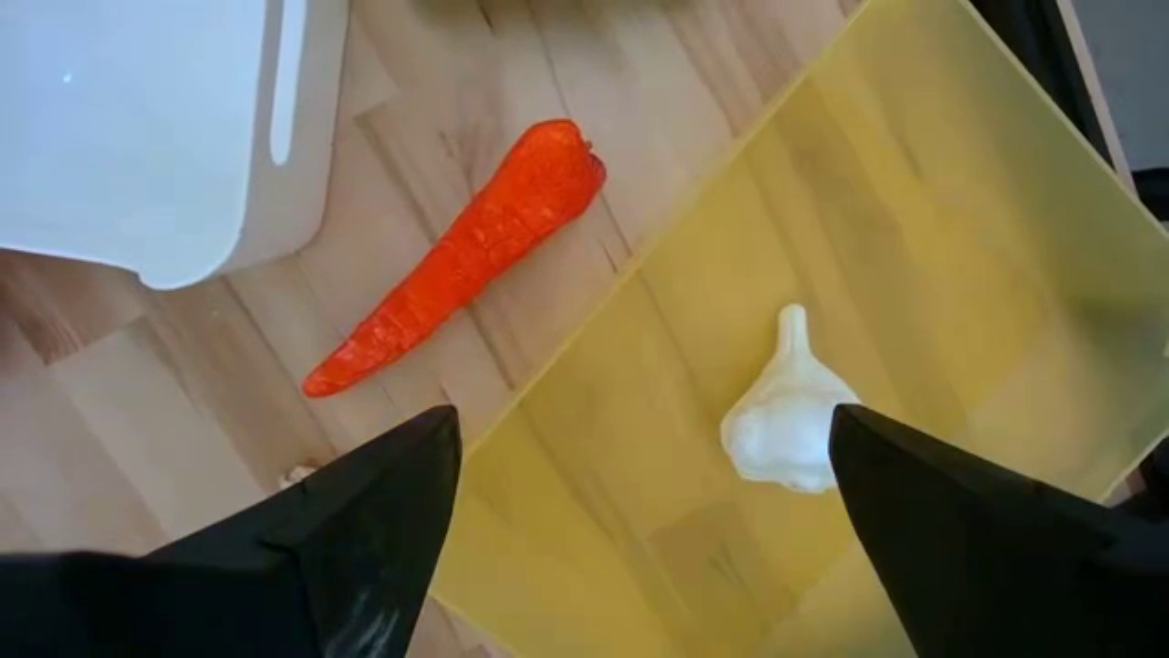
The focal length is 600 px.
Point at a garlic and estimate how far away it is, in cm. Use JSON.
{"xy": [777, 423], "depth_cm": 21.8}
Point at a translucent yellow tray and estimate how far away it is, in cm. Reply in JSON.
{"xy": [916, 209], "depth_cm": 26.0}
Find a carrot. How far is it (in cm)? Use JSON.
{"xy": [541, 189], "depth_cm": 21.1}
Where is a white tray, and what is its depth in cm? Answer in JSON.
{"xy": [168, 108], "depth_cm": 22.5}
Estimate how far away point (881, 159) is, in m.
0.256
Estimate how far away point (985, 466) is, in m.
0.079
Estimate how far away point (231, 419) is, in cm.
24.5
